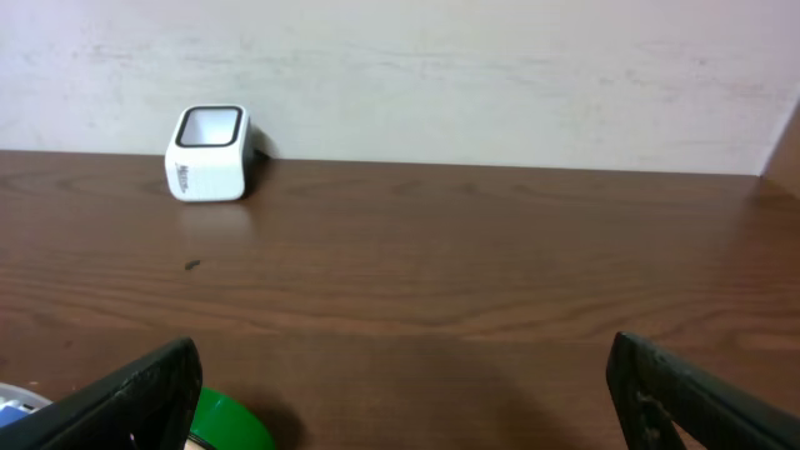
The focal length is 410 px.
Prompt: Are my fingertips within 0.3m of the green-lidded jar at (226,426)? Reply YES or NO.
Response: YES.

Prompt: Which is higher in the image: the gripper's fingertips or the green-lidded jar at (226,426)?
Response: The gripper's fingertips.

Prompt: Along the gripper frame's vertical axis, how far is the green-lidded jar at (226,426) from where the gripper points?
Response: Down 0.096m.

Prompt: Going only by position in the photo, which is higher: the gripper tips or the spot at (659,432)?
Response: The gripper tips.

